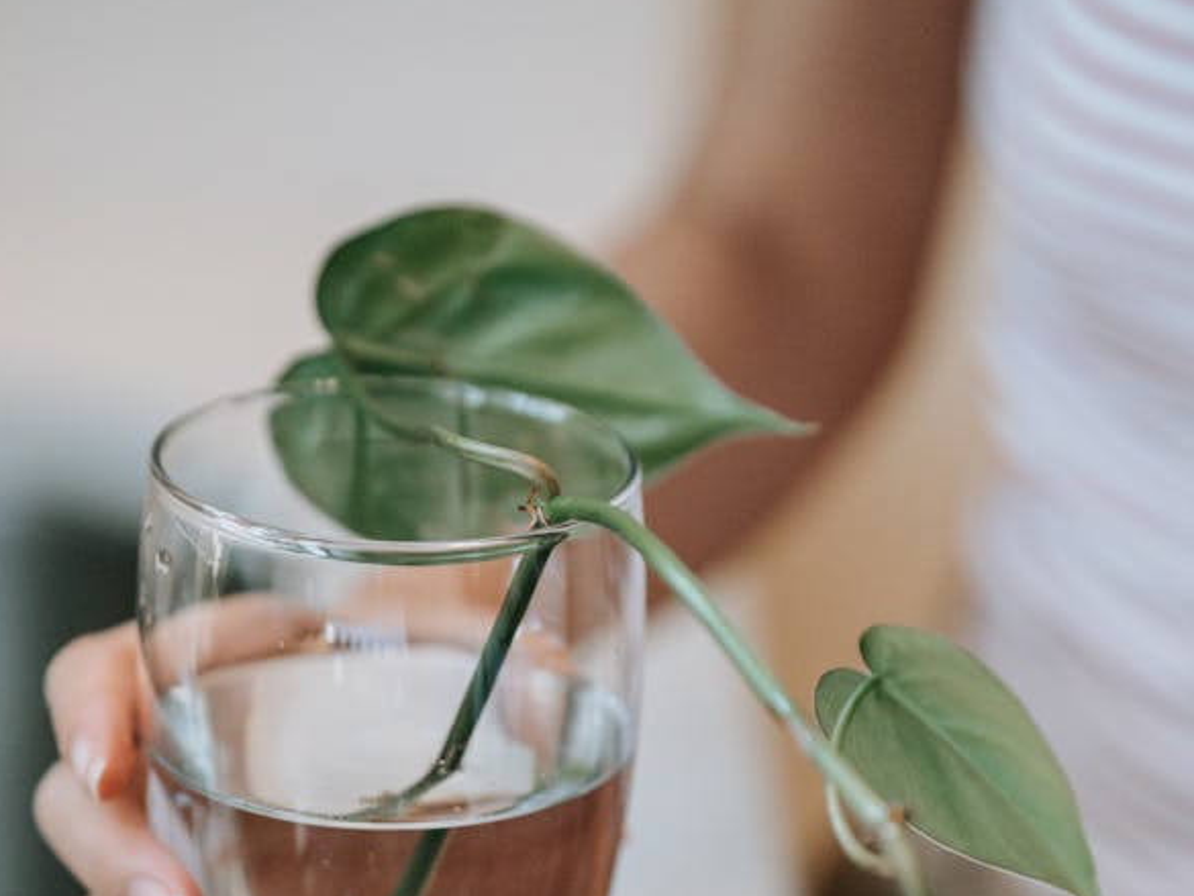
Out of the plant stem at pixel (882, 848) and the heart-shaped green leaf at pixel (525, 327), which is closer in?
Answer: plant stem
